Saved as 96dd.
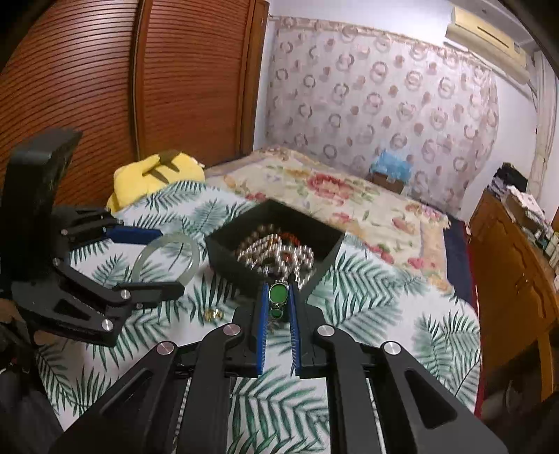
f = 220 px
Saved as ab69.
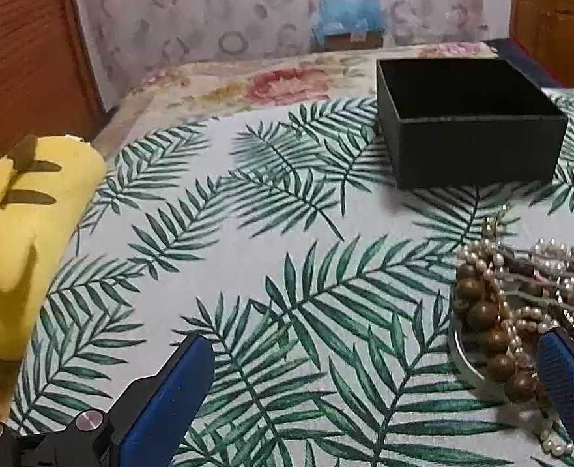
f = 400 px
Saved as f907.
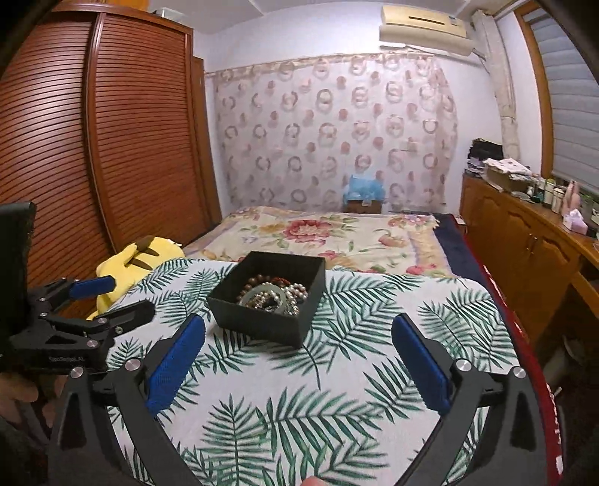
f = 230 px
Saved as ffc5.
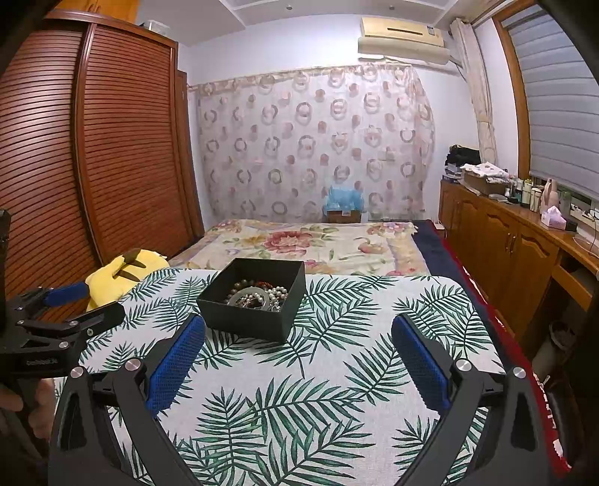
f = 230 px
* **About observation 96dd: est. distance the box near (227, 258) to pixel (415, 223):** 109.3 centimetres
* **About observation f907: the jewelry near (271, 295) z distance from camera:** 31.7 centimetres
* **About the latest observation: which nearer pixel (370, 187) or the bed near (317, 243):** the bed near (317, 243)
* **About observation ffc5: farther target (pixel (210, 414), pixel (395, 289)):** pixel (395, 289)
